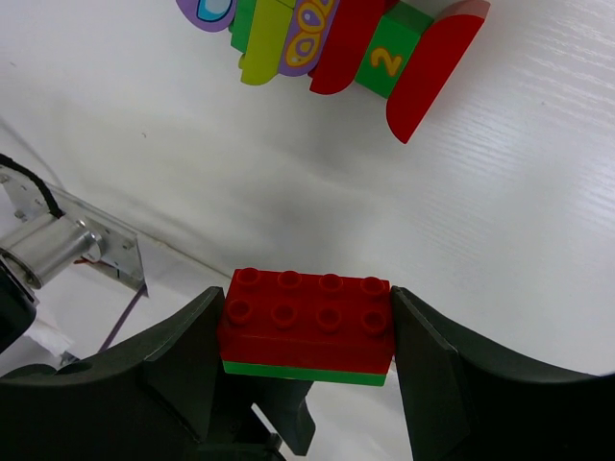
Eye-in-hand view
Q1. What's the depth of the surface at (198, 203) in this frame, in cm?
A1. 34.0 cm

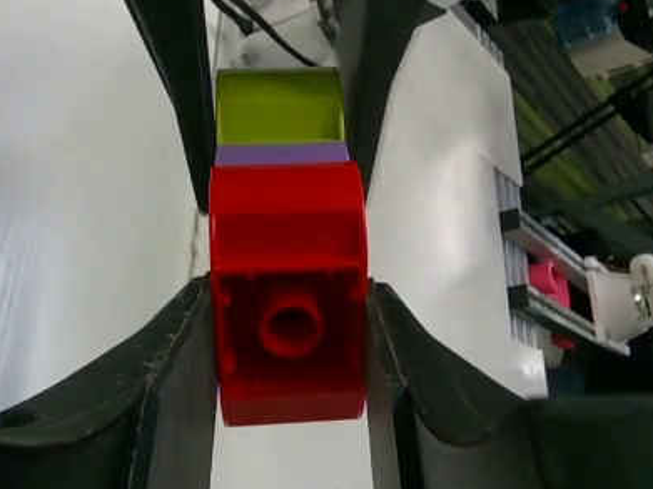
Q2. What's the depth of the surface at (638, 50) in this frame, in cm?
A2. 453.9 cm

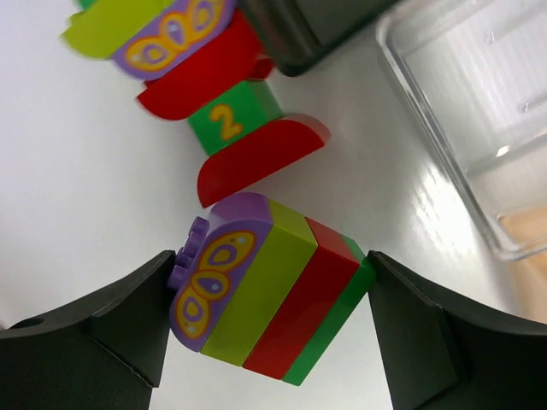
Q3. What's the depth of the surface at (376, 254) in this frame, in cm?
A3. 13.7 cm

